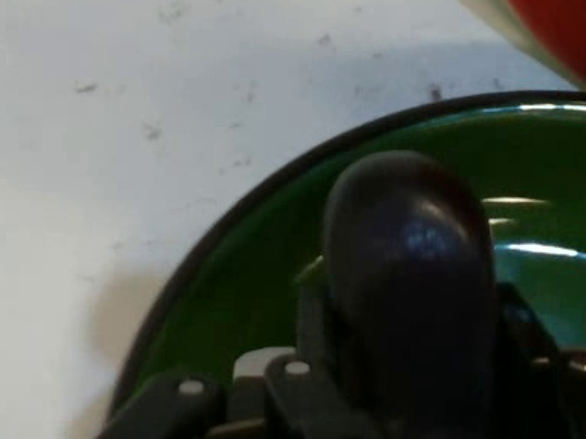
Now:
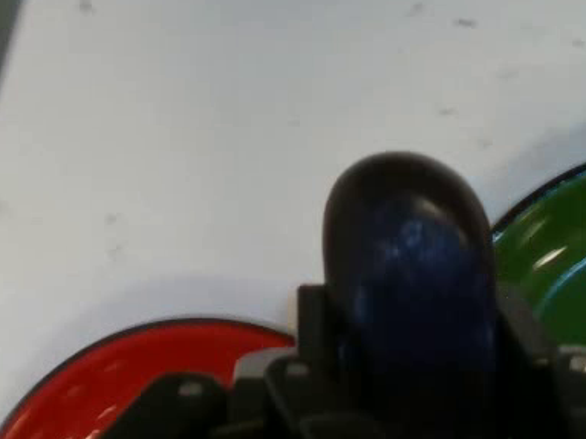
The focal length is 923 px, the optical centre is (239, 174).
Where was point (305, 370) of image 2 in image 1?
on the gripper
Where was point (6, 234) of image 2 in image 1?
out of view
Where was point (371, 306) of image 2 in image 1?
moved
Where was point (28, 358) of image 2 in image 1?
out of view
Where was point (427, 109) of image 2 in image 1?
[60, 88]
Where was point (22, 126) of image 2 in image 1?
out of view
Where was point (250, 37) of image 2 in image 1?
out of view
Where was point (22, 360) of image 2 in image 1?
out of view
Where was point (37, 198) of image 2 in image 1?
out of view
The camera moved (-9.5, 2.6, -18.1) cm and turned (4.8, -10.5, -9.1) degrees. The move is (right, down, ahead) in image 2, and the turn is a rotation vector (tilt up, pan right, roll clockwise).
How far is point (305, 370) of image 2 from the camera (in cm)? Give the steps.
Same point in image 1: it moves with the camera, so can't triangulate
Estimated depth ~ 13.8 cm
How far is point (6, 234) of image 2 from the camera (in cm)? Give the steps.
Same point in image 1: out of view, so can't triangulate
Estimated depth ~ 51.5 cm
